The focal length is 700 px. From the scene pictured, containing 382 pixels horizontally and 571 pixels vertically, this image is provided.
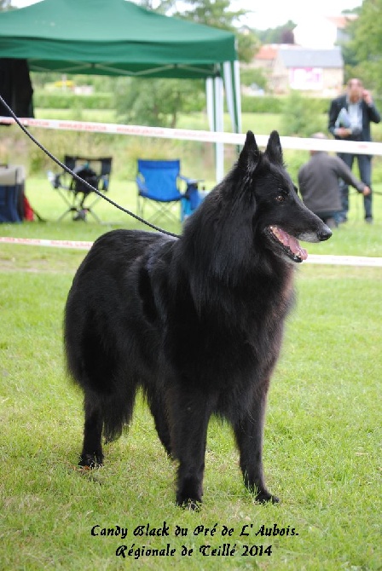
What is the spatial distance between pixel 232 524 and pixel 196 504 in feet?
0.71

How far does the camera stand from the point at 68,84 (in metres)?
39.4

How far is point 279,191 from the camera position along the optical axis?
2.83 m

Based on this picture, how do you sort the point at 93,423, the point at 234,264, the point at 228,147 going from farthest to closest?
the point at 228,147, the point at 93,423, the point at 234,264

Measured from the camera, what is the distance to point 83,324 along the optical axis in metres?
3.42

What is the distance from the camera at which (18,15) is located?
428 inches

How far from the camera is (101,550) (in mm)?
2633

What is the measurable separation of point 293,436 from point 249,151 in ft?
5.62

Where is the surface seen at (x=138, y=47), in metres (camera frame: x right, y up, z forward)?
(-0.77, 3.52, 10.41)

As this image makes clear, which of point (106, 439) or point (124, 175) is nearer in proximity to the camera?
point (106, 439)

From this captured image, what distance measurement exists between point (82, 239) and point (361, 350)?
503cm

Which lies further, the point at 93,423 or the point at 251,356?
the point at 93,423

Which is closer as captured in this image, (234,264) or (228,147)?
(234,264)

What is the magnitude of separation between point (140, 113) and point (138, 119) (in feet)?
0.74

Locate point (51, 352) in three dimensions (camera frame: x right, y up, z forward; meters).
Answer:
(-1.02, -0.49, 5.13)

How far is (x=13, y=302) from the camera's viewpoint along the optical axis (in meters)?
6.53

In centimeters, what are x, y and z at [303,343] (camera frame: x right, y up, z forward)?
(90, -46, 558)

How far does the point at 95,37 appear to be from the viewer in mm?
10438

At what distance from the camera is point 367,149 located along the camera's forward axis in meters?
6.38

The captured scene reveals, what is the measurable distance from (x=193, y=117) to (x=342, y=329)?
73.9 feet

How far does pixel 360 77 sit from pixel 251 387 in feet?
111

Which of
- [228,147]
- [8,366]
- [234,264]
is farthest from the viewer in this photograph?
[228,147]

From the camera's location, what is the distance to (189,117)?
1085 inches
